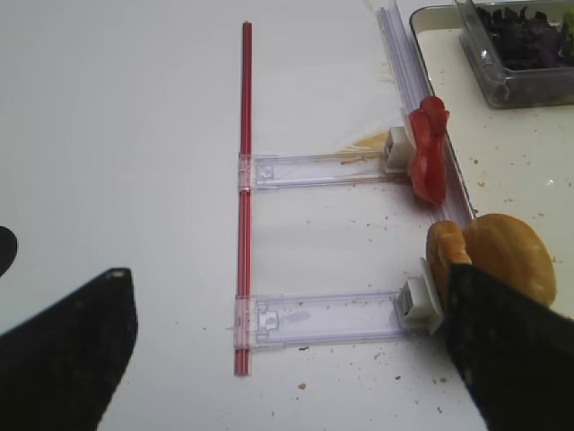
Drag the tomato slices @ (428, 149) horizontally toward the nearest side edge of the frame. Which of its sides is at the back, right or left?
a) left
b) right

a

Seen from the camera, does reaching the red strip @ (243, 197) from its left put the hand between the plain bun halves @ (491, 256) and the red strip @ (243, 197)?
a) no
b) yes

a

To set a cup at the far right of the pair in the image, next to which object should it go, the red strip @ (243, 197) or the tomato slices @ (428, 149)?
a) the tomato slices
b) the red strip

a

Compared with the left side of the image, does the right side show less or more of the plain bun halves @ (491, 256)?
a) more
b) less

a

